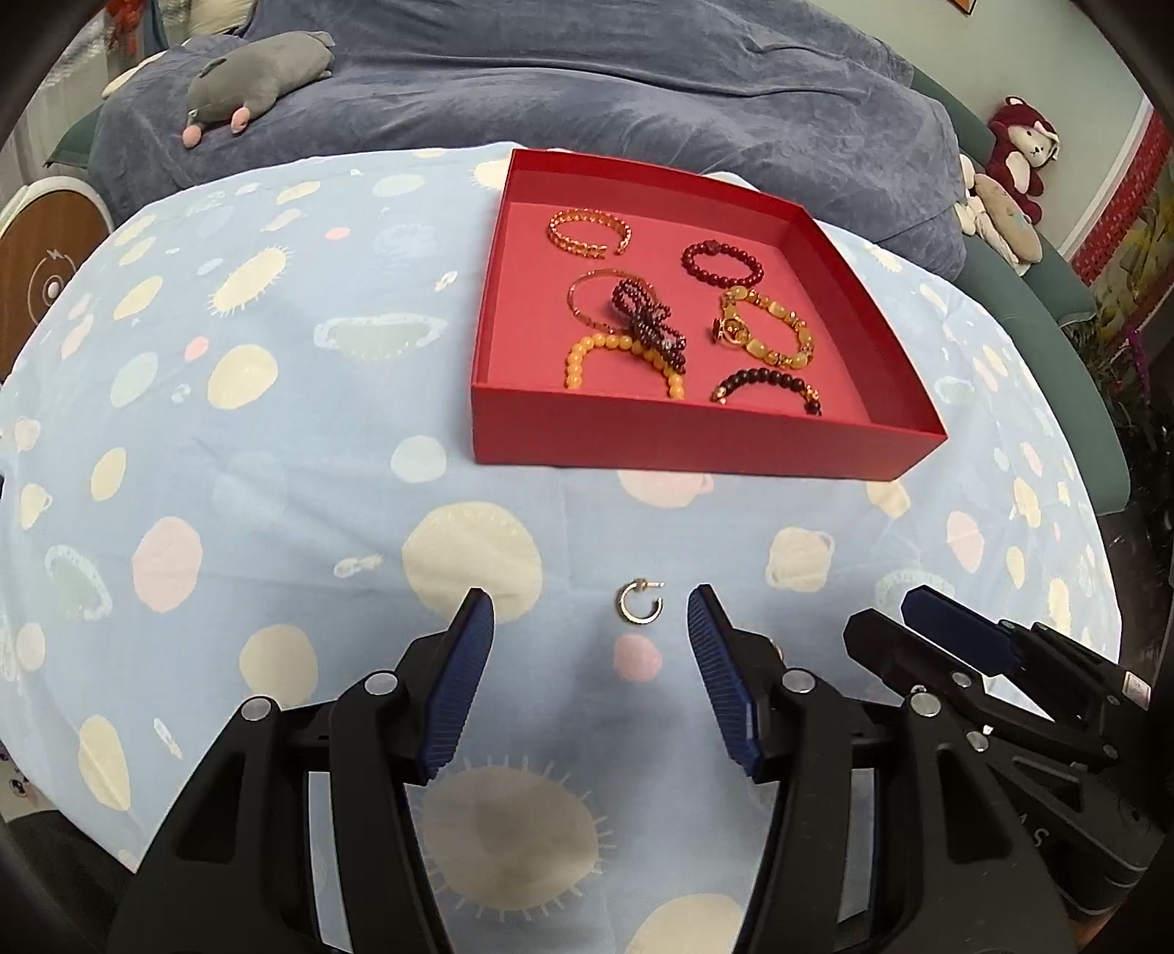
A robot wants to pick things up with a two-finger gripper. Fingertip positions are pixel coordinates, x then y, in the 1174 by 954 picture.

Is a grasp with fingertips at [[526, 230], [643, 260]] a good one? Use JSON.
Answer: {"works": true}

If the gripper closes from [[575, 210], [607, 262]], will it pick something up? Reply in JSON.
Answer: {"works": false, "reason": "blocked"}

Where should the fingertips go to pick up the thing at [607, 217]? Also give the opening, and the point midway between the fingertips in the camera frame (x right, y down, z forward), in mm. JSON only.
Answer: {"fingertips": [[534, 225], [642, 246]], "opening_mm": 79, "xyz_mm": [1, -172, 287]}

